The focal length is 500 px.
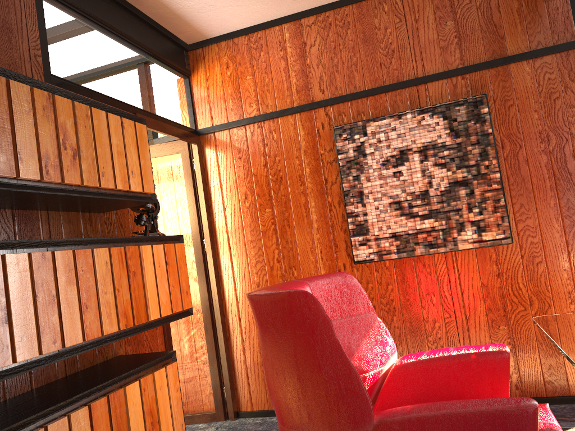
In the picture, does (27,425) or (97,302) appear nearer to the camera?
(27,425)

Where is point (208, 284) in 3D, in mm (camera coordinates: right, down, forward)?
(-535, 467, 3379)

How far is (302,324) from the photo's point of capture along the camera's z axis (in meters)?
1.24

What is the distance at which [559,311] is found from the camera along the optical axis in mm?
2764

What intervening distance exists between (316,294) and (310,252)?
1.56 metres

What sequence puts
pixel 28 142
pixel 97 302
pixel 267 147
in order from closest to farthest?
pixel 28 142, pixel 97 302, pixel 267 147

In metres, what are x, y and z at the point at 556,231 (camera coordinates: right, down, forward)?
(1.50, 0.09, 2.78)

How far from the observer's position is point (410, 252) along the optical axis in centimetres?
295

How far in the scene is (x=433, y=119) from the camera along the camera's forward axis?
9.60ft

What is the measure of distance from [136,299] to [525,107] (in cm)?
234

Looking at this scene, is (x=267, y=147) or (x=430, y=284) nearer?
(x=430, y=284)

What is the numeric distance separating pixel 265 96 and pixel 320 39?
51 centimetres

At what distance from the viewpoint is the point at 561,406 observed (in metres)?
2.72

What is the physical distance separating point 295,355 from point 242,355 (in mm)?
2168

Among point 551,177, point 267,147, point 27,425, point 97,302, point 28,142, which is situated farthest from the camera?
point 267,147

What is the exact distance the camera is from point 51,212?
2047mm

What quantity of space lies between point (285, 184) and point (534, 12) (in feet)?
5.78

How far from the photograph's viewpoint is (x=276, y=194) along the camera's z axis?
129 inches

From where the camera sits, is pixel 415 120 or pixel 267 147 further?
pixel 267 147

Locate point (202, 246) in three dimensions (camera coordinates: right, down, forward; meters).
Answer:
(-0.58, 0.21, 3.40)

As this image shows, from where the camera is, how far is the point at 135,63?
288cm

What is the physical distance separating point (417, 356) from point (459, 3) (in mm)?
2246

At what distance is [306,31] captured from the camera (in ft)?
10.6
